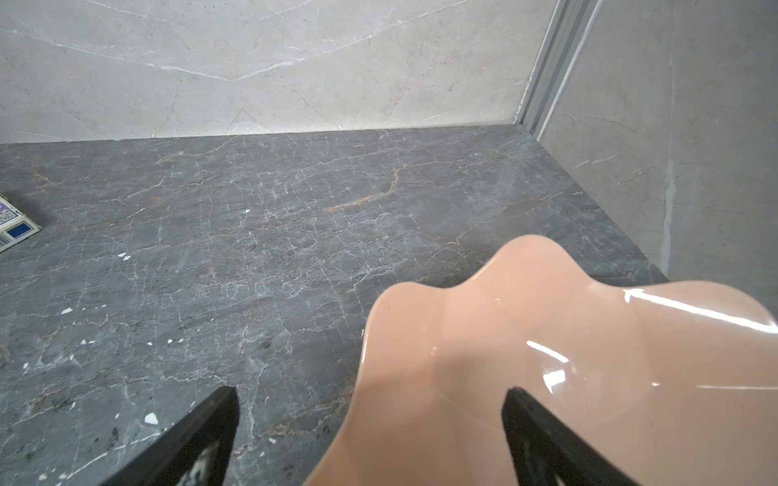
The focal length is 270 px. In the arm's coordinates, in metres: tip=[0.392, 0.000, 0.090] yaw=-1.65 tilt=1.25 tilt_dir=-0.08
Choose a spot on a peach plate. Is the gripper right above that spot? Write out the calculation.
Peach plate: at (649, 365)
Going straight down, the gripper lands at: (368, 426)
Error right in the image ≈ 0.160 m
Error up in the image ≈ 0.032 m
Image right, in the arm's axes = (cos(yaw), sin(yaw)) = (cos(-1.65), sin(-1.65)) = (-0.079, -0.997)
Image up, in the arm's axes = (-sin(yaw), cos(yaw)) = (0.997, -0.079)
Move = error right · image right + error up · image up = 0.160 · (-0.079, -0.997) + 0.032 · (0.997, -0.079) = (0.019, -0.162) m
Target = tip + move = (0.392, 0.000) + (0.019, -0.162) = (0.411, -0.162) m
Length of the move = √(0.019² + (-0.162)²) = 0.163 m
Lined up (within 0.02 m)? 0.163 ≥ 0.02, so no
